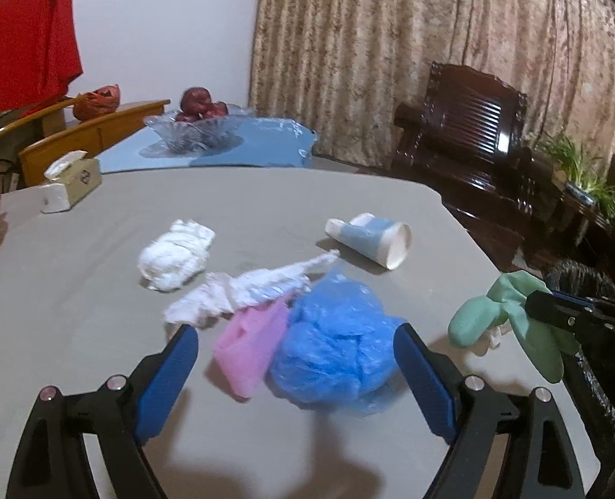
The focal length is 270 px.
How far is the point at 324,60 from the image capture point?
5.957 feet

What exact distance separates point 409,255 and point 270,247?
0.527ft

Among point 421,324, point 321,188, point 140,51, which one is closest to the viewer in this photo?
point 421,324

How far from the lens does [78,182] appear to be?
13.44 inches

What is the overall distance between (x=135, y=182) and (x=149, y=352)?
0.374 meters

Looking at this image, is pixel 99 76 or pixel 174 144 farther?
pixel 99 76

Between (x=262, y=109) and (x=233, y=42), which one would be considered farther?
(x=262, y=109)

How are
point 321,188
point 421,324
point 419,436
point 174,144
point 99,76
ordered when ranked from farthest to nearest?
1. point 99,76
2. point 174,144
3. point 321,188
4. point 421,324
5. point 419,436

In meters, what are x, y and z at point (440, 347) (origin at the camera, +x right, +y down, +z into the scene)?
(0.113, 0.082, 0.203)

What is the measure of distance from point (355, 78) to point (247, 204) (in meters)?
1.983

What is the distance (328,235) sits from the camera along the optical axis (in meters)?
0.324

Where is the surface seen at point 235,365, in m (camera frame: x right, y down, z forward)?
(-0.042, 0.067, 0.145)

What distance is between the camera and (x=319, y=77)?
1.912 metres

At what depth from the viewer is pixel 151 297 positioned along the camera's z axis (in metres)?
0.216

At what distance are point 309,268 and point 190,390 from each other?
13.9 centimetres

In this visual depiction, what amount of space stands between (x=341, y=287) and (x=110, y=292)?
21.5 cm

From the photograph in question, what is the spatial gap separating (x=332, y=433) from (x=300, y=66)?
2.405 meters

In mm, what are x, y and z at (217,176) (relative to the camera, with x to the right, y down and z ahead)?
(-155, -128, 445)

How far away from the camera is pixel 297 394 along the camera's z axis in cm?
15.4

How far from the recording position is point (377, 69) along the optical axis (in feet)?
5.599

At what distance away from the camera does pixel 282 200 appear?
1.263 feet

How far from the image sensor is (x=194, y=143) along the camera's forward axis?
1.740 ft

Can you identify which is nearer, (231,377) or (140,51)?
(231,377)
